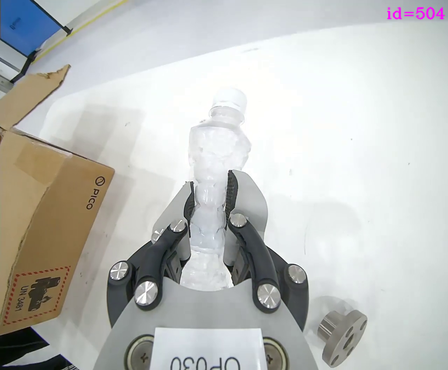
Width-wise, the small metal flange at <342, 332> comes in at 3.7 cm.
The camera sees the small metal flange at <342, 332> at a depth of 12.8 cm.
